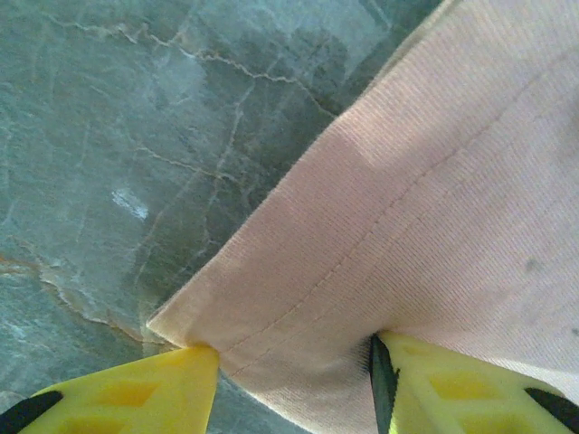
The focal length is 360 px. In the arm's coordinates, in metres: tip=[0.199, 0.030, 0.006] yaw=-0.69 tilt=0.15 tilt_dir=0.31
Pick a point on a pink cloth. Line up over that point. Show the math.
Pink cloth: at (425, 221)
Where the gripper would land: (289, 349)
Offset right in the picture ≈ 0.032 m
Offset up in the picture ≈ 0.035 m
Picture right, in the arm's axes = (cos(yaw), sin(yaw)) = (cos(-0.69), sin(-0.69)) = (0.771, -0.637)
Picture up, in the arm's axes = (-sin(yaw), cos(yaw)) = (0.637, 0.771)
Move = offset right × picture right + offset up × picture up = 0.032 × (0.771, -0.637) + 0.035 × (0.637, 0.771) = (0.047, 0.007) m
New position = tip + move = (0.199, 0.030) + (0.047, 0.007) = (0.246, 0.037) m
Length of the move = √(0.047² + 0.007²) = 0.048 m
Lined up already (within 0.02 m)? 0.048 ≥ 0.02, so no
